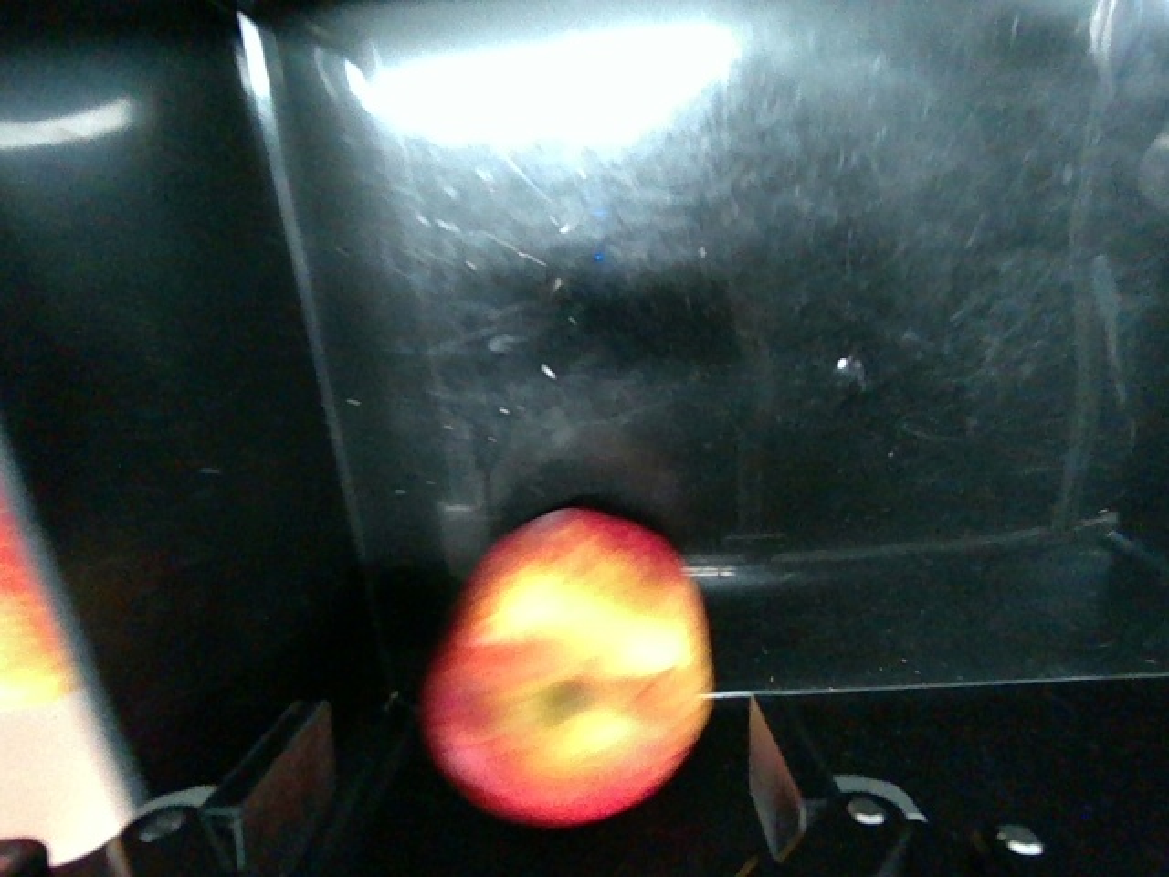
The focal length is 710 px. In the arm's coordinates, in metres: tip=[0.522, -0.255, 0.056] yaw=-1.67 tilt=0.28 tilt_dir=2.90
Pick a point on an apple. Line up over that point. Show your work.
Apple: at (570, 664)
Where the gripper would land: (549, 686)
Offset right in the image ~ 0.005 m
Offset up in the image ~ 0.004 m
Image right, in the arm's axes = (cos(yaw), sin(yaw)) = (cos(-1.67), sin(-1.67)) = (-0.099, -0.995)
Image up, in the arm's axes = (-sin(yaw), cos(yaw)) = (0.995, -0.099)
Move = offset right * image right + offset up * image up = 0.005 * (-0.099, -0.995) + 0.004 * (0.995, -0.099) = (0.003, -0.005) m
Target = tip + move = (0.522, -0.255) + (0.003, -0.005) = (0.525, -0.260) m
Distance to move = sqrt(0.003**2 + (-0.005)**2) = 0.006 m
Lined up to begin with (within 0.02 m)? 0.006 < 0.02, so yes
